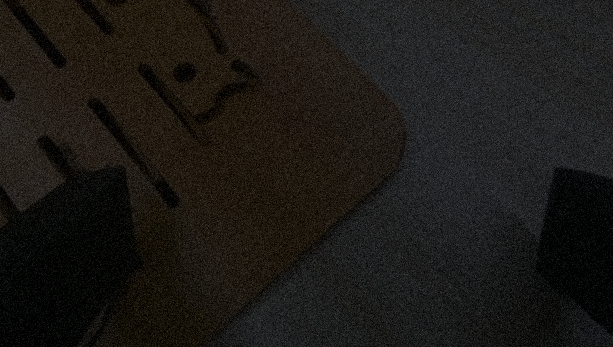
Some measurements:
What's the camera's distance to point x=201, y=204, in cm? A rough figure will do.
10 cm
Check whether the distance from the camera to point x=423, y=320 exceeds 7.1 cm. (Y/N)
Y
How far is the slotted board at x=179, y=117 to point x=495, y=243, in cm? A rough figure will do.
8 cm
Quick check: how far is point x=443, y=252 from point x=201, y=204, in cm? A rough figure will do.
6 cm
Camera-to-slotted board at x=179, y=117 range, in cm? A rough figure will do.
11 cm
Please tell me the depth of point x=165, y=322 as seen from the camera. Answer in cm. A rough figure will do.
9 cm
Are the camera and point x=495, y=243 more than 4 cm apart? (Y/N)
Y
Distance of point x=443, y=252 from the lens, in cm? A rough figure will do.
10 cm
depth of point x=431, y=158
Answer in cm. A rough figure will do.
11 cm
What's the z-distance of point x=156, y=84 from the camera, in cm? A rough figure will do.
11 cm
